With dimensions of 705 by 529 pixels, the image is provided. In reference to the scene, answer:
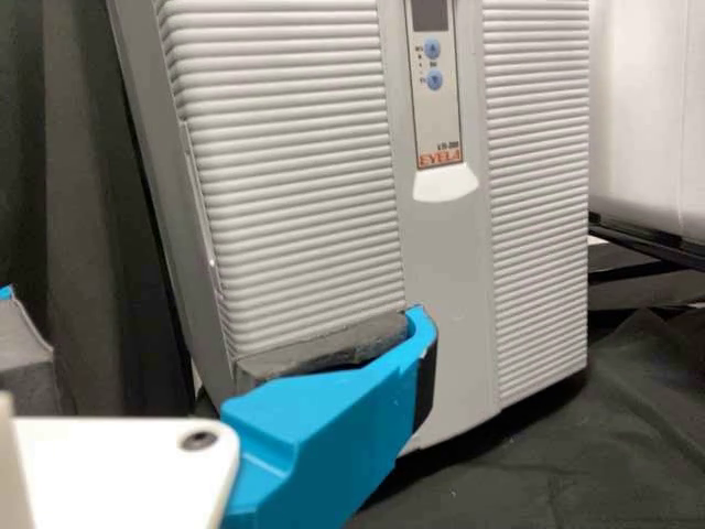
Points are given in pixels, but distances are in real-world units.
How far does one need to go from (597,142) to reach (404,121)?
207 mm

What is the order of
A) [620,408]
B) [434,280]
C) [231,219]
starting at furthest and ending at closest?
[620,408] → [434,280] → [231,219]

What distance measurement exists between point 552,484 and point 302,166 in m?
0.264

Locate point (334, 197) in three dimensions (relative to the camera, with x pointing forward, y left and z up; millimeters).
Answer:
(296, 9, 38)

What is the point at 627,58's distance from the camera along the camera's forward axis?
381 mm

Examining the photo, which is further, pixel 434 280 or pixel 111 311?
pixel 111 311

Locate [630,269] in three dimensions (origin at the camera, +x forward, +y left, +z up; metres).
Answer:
(0.550, -0.310, -0.010)

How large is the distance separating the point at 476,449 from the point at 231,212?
246 mm

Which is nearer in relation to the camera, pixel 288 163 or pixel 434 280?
pixel 288 163

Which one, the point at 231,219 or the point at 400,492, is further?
the point at 400,492

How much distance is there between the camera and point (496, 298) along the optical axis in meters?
0.357

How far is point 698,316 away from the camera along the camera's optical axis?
1.638 feet

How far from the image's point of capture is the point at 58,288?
0.587 metres

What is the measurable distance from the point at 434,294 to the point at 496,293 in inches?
2.11

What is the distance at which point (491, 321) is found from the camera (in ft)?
1.176

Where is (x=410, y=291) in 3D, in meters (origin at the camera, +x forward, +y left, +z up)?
(0.326, -0.040, -0.020)

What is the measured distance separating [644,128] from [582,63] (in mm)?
70

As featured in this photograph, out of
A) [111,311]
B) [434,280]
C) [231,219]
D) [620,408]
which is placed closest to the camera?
[231,219]

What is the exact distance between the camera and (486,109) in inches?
12.98

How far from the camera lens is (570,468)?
342 millimetres

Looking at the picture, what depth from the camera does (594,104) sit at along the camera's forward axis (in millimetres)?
414

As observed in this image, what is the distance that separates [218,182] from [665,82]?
0.315 metres

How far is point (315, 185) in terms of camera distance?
29.0 centimetres
